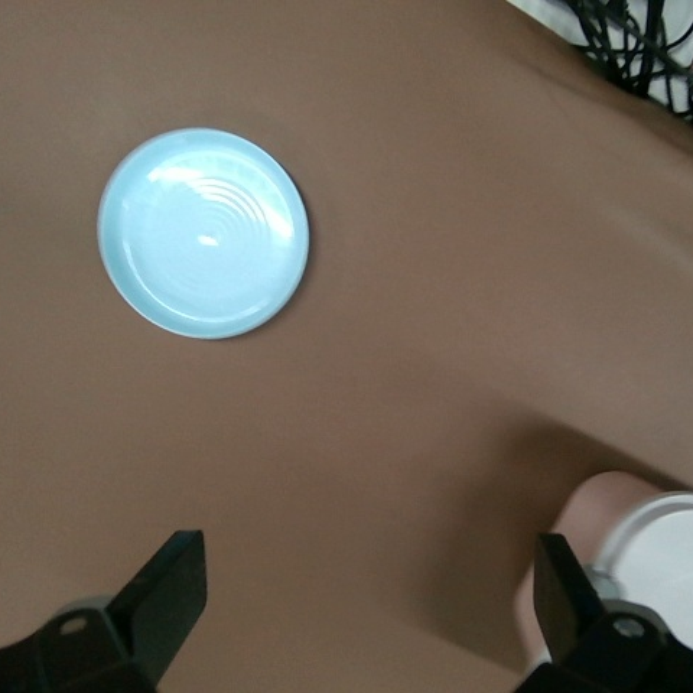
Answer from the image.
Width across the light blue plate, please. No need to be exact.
19 cm.
